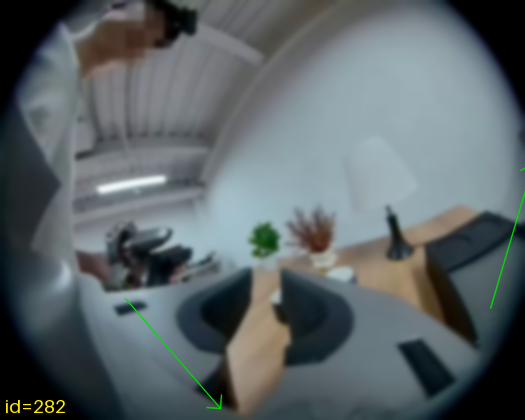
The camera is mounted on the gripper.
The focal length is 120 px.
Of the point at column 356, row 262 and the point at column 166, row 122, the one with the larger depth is the point at column 166, row 122.
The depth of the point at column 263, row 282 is 2.0 ft.
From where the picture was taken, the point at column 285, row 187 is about 4.0 ft away.
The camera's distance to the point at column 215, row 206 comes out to 9.1 ft.
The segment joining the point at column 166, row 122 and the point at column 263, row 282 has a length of 8.3 ft.
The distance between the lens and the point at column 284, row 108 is 3.3 ft.
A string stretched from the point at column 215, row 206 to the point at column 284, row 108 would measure 7.8 ft.
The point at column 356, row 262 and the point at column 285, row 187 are 3.1 ft apart.
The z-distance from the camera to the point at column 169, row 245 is 9.8 ft.
